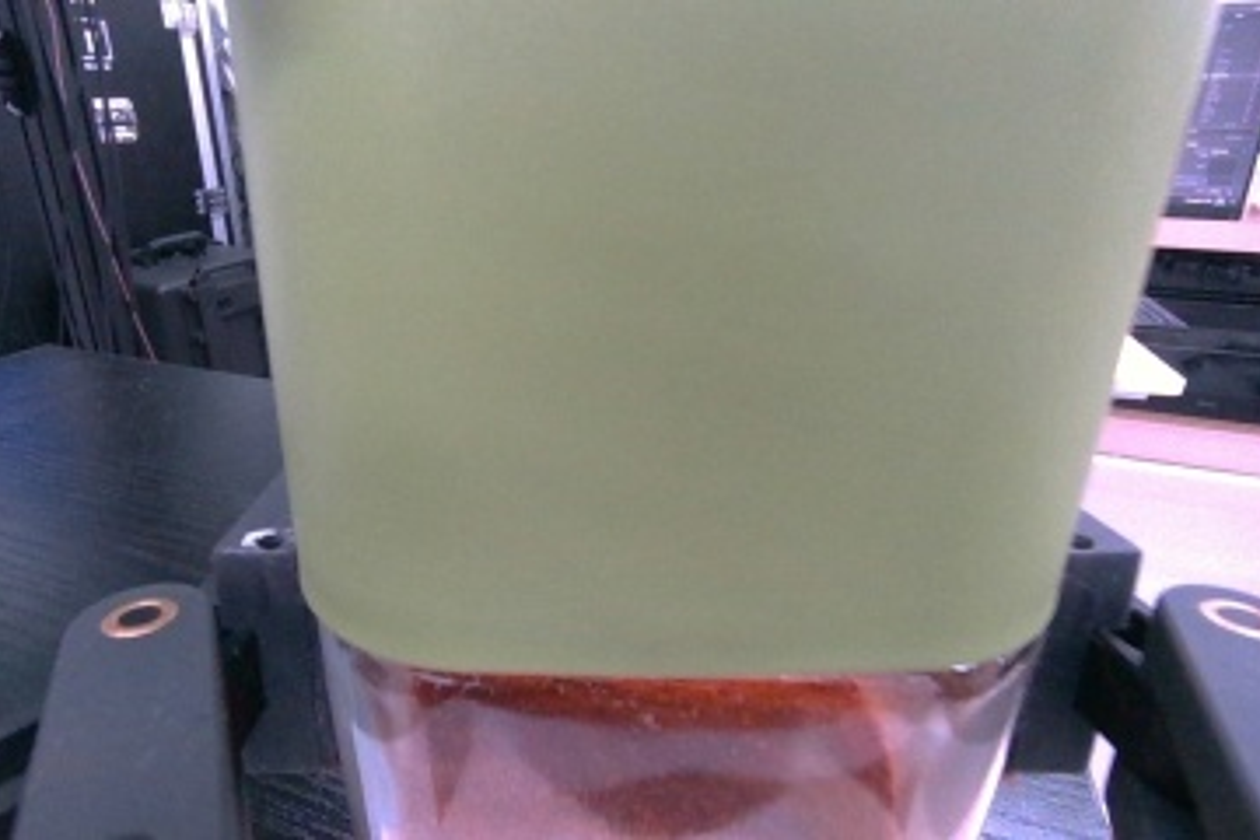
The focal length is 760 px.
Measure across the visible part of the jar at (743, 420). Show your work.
True size ≈ 5.9 cm
Edges: (281, 420), (1100, 420)
Size in the image = 1100 - 281 = 819 px
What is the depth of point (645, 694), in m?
0.06
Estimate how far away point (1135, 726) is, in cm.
6.9
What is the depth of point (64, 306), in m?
1.26
